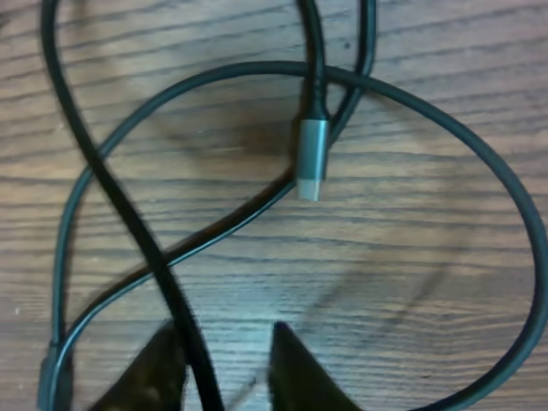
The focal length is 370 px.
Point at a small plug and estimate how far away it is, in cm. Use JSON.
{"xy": [312, 160], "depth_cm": 13.4}
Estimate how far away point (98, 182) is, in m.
0.149
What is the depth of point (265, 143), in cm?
14.0
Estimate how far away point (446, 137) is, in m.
0.134
